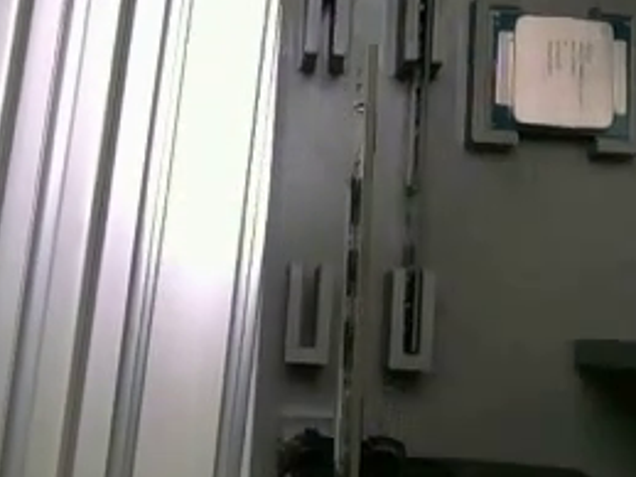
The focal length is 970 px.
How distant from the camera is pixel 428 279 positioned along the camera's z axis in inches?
13.43

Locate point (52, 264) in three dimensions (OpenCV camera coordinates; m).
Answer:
(-0.100, 0.010, 0.360)

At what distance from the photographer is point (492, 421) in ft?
1.174

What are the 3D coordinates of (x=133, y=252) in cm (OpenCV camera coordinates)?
(-7.0, 0.5, 36.4)

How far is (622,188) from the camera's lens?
1.221 ft

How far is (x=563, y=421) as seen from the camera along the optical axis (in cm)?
36.0

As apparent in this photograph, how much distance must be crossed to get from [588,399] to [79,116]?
0.712 ft

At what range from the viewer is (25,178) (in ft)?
1.185

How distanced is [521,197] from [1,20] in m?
0.211

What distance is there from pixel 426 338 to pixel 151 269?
0.347 ft

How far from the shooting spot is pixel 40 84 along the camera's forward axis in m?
0.365

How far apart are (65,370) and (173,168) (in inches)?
3.36

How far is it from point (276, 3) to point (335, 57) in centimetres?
4.6

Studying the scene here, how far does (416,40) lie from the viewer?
0.348 metres

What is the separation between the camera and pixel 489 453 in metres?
0.356

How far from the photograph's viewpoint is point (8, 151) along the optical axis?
36.4cm

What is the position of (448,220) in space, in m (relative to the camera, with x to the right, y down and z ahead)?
(0.048, -0.007, 0.365)
